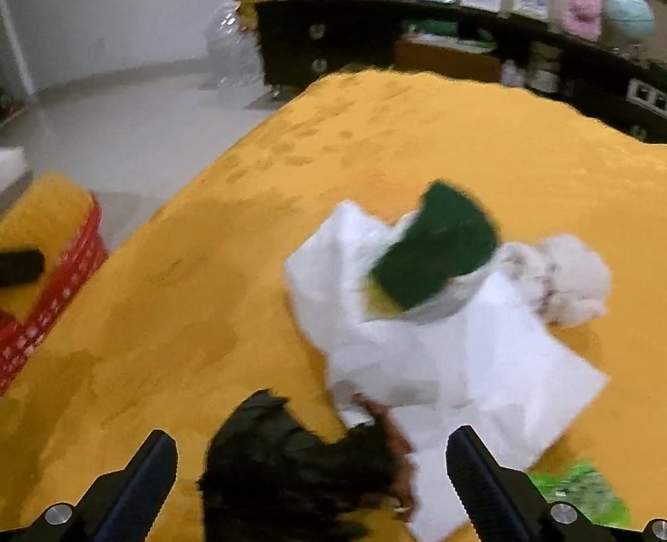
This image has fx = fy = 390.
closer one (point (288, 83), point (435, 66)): point (435, 66)
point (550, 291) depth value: 188 mm
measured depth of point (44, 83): 2465 mm
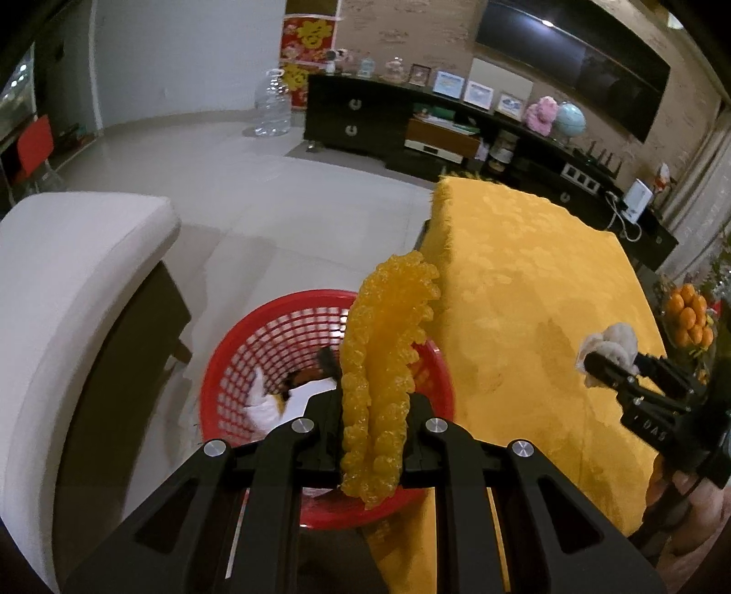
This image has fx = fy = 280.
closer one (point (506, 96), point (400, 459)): point (400, 459)
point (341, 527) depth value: 147 mm
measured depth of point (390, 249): 933 mm
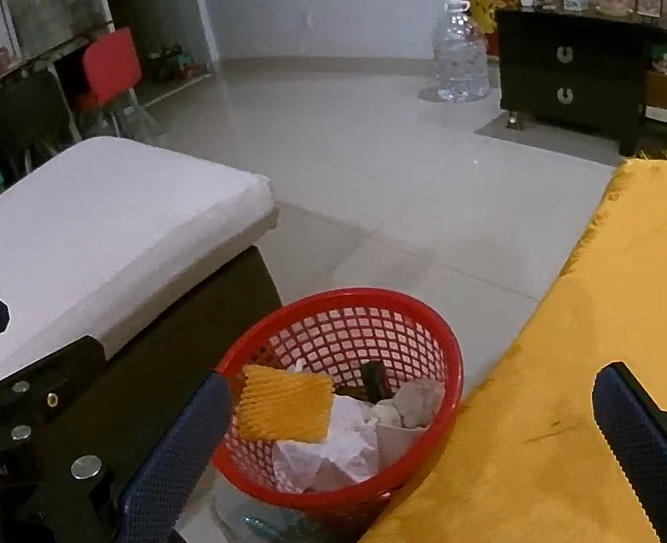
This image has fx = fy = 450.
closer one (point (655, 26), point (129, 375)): point (129, 375)
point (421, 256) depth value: 1059 mm
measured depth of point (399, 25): 2068 mm
